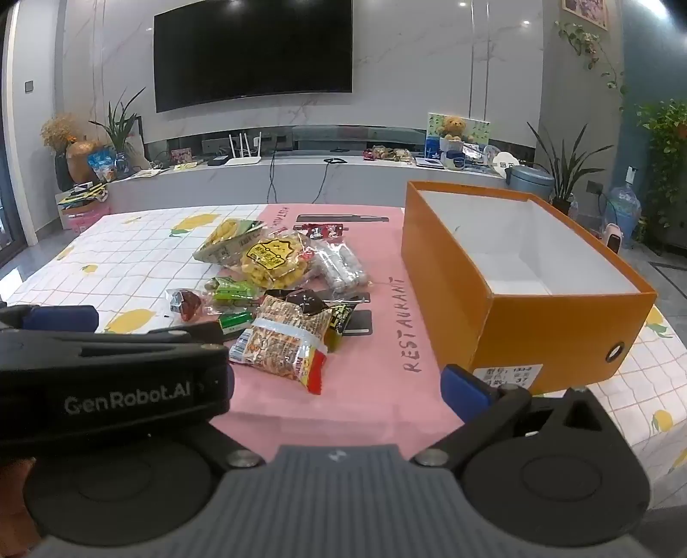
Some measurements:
1. Estimate how far from the lens the surface at [385, 270] is. Give it in metres.
It's about 0.44 m away.
2. How far off is the surface at [228, 233] from the surface at [385, 270], in metres?
About 0.22 m, straight-line.
3. Checking: how far is the surface at [228, 233] from my camera right now, in metres?
Roughly 0.41 m.
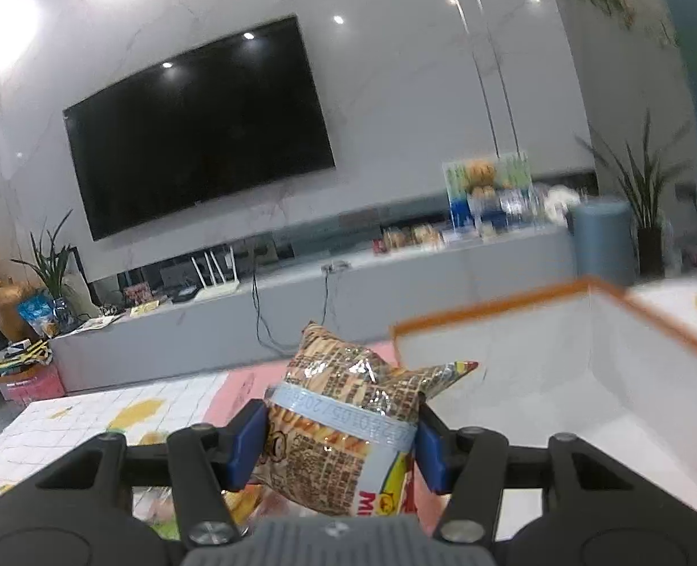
4. Estimate how far from the lens the surface at [213, 327] is. Give it in metres.
It's about 1.68 m away.
5. How far off is the surface at [355, 255] from the surface at [213, 327], in metres?
About 0.66 m, straight-line.
6. Checking: how far is the surface at [227, 6] from my camera right now, in metres?
Roughly 1.55 m.
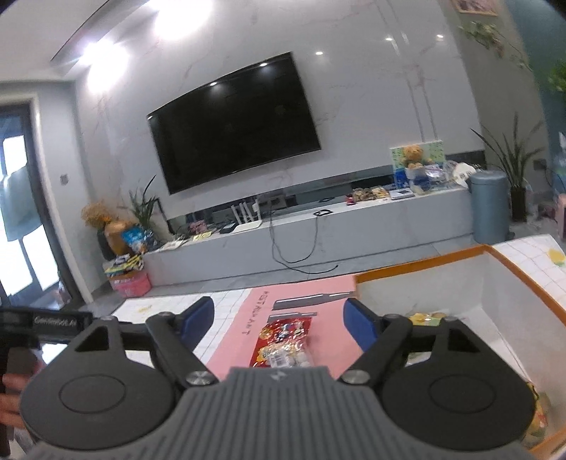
7. Estimate how far from the lens the surface at [158, 51] is. Give it in metres.
It's about 1.61 m away.
8. How far off is the surface at [394, 138] from the surface at [359, 242], in metres?
About 0.72 m, straight-line.
9. Checking: how far is the surface at [340, 98] from my camera right now, in metres?
Roughly 1.50 m.
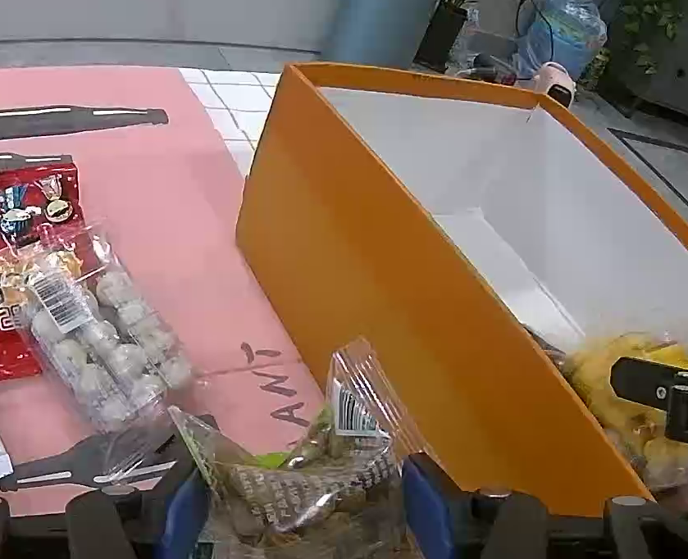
10. Estimate how far from the lens the surface at [668, 90] is. Give it in metres.
It's about 2.43 m away.
11. How far off is the surface at [398, 0] from the surface at [668, 90], in metres?
About 1.70 m, straight-line.
12. Checking: how far is the surface at [398, 0] from my camera right now, in metres?
Roughly 1.41 m.
